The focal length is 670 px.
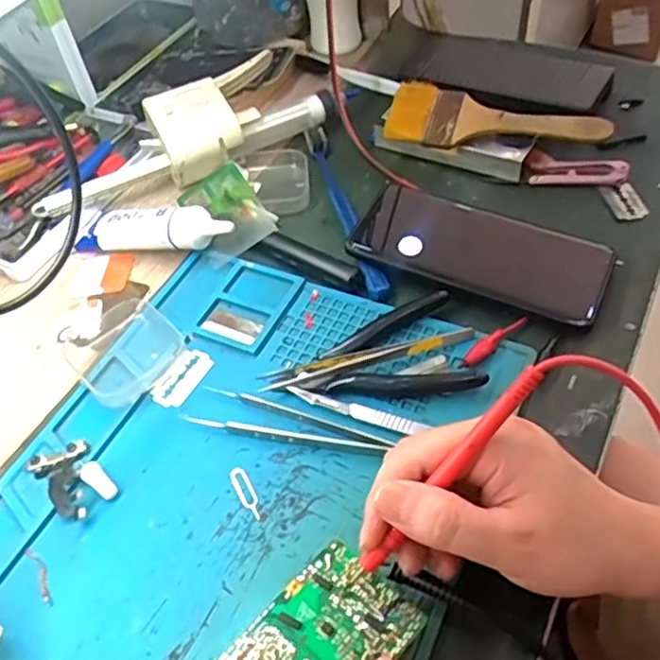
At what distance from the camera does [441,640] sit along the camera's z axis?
309mm

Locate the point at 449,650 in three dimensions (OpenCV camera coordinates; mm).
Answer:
(55, 146, 306)

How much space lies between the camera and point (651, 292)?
16.72 inches

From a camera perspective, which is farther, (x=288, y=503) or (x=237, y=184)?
(x=237, y=184)

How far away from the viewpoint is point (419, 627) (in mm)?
289

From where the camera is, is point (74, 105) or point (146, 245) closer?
point (146, 245)

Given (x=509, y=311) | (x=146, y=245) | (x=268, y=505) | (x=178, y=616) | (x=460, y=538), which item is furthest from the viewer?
(x=146, y=245)

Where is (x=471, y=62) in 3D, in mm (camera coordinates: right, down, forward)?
(140, -264, 663)

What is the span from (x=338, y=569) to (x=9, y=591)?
17.0 centimetres

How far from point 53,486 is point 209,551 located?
99mm

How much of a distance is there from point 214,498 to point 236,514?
0.017 metres

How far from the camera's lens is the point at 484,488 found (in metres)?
0.280

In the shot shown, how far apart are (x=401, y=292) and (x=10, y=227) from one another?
12.01 inches

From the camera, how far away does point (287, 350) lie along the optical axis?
1.390ft

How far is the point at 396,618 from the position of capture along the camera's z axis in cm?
29.2

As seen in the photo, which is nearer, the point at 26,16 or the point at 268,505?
the point at 268,505

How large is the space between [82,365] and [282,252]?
0.152m

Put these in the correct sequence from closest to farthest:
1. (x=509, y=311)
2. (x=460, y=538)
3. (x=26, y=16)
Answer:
(x=460, y=538) → (x=509, y=311) → (x=26, y=16)

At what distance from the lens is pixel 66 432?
0.392 m

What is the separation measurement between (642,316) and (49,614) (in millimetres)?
372

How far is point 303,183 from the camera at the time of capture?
1.721ft

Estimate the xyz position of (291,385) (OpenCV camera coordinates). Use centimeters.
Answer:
(-2.3, 3.3, 39.8)

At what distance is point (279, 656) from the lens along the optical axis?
0.941ft
